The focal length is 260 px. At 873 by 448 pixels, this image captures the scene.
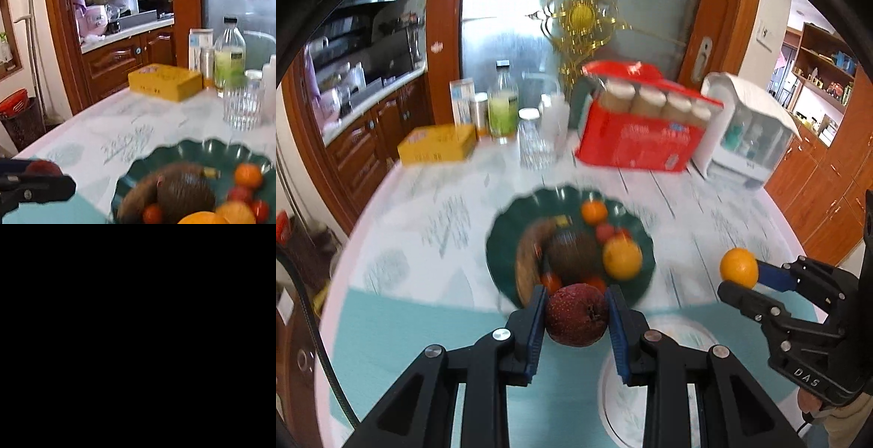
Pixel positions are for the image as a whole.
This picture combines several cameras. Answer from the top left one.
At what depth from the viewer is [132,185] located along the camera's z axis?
36.3 centimetres

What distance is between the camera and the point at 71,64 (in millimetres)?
1328

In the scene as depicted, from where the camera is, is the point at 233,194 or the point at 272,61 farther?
the point at 272,61

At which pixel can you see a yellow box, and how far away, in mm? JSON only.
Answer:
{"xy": [164, 81], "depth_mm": 628}

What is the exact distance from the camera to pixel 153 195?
319 millimetres

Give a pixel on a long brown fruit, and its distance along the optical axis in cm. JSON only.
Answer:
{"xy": [137, 198], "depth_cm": 31.0}

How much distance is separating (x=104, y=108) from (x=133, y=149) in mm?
219

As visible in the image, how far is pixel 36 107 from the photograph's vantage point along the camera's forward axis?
145.0 cm

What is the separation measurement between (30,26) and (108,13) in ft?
1.62

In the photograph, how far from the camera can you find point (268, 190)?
1.007ft

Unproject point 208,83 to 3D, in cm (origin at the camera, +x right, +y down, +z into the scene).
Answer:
(18.0, -7.9, 65.5)

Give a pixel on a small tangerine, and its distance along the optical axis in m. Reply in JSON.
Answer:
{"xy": [248, 175], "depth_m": 0.312}

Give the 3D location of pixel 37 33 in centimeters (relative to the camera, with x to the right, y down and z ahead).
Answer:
(-61.5, -49.7, 141.9)

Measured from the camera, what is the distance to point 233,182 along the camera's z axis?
341 mm

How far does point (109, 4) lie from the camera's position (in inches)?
64.32

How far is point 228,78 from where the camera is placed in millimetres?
580

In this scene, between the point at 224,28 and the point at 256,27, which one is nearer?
the point at 224,28

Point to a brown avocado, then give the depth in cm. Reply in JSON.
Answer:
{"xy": [186, 194], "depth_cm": 27.5}

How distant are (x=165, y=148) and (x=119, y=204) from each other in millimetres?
131

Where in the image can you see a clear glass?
(243, 107)

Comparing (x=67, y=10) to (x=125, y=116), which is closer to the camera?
(x=125, y=116)

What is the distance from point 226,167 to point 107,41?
1.30 metres
